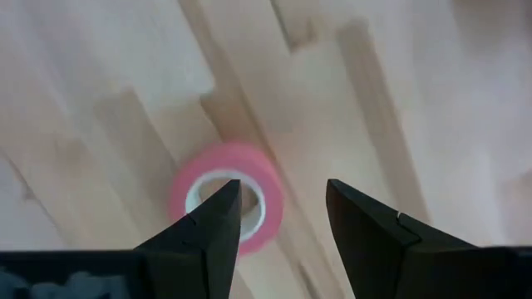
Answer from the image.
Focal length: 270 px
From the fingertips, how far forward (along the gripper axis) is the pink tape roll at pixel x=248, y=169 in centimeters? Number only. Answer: 2.8
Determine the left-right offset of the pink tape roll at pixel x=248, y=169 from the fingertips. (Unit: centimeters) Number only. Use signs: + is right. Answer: -1.9
